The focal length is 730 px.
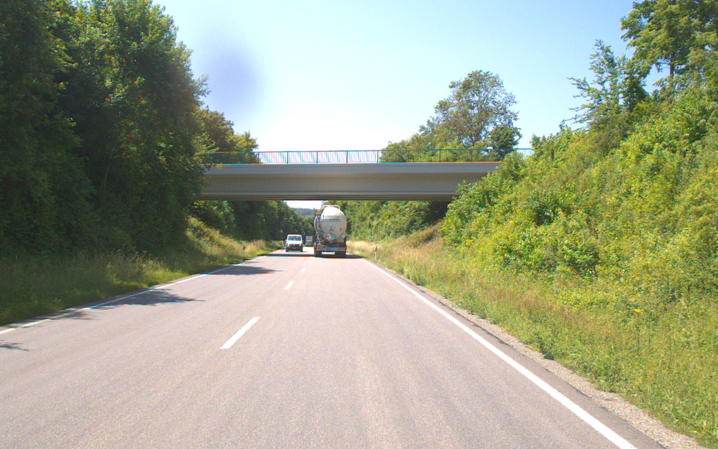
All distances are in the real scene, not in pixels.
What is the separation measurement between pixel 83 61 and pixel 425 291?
757 inches

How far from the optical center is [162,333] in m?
11.7

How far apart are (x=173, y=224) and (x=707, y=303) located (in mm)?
40753

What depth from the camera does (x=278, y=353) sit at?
31.8ft

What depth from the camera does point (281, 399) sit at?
22.8 ft

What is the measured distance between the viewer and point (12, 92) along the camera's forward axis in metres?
21.8

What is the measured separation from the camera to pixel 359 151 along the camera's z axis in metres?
59.7

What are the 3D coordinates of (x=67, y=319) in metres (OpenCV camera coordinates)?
(-5.42, 1.68, 13.62)

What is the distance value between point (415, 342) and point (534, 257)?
1703 centimetres

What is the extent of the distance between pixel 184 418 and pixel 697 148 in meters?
25.8

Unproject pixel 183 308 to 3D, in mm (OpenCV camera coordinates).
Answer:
(-3841, 1745, 15978)

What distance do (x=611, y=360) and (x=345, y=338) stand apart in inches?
161

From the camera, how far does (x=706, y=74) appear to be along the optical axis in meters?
33.9

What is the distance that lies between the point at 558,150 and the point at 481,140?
87.1 feet

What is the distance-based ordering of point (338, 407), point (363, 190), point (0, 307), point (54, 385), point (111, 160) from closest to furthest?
1. point (338, 407)
2. point (54, 385)
3. point (0, 307)
4. point (111, 160)
5. point (363, 190)

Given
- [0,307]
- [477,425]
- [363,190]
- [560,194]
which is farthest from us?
[363,190]

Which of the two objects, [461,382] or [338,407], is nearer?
[338,407]

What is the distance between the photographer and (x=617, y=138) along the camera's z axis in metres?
38.5

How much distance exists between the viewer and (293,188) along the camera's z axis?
62110 millimetres

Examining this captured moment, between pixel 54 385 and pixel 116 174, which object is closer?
pixel 54 385

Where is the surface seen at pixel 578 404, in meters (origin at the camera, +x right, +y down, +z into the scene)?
(2.06, 1.61, 6.85)

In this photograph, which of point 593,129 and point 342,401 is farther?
point 593,129

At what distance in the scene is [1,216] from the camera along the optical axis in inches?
910
